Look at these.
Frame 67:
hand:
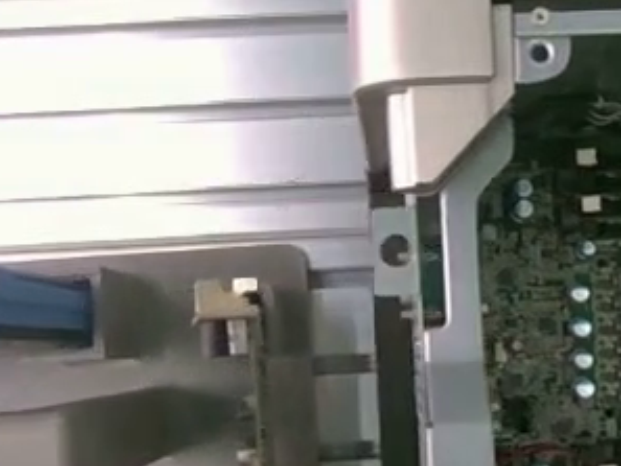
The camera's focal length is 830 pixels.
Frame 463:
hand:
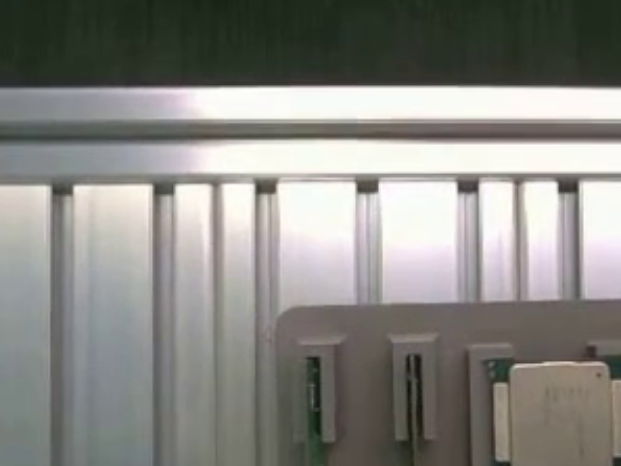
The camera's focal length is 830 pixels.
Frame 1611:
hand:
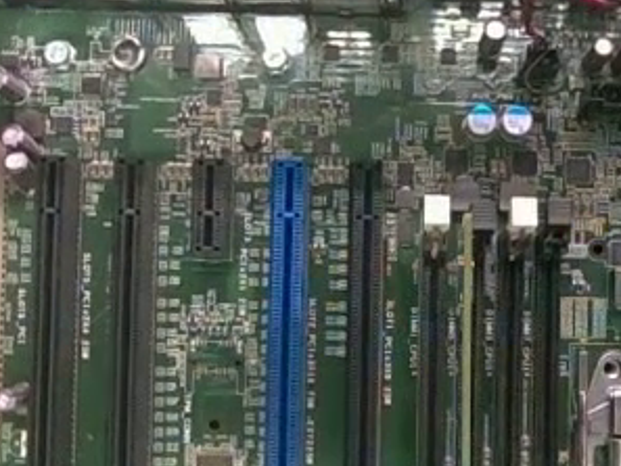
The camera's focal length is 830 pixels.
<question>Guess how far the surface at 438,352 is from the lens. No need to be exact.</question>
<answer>~0.22 meters</answer>
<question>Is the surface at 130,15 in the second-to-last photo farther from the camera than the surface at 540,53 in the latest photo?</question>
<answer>yes</answer>
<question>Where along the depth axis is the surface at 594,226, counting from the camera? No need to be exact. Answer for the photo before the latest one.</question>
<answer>~0.32 meters</answer>
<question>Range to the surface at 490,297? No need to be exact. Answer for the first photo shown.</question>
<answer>~0.35 meters</answer>
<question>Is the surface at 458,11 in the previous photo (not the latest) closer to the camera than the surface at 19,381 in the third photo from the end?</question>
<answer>no</answer>
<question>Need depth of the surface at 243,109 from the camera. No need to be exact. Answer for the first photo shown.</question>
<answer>~0.40 meters</answer>
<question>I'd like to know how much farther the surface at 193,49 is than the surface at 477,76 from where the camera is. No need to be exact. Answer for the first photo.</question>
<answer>~0.19 meters</answer>
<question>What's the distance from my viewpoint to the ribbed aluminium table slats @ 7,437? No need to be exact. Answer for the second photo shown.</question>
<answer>~0.33 meters</answer>
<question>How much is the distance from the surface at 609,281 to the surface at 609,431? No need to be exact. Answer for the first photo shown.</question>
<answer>~0.07 meters</answer>
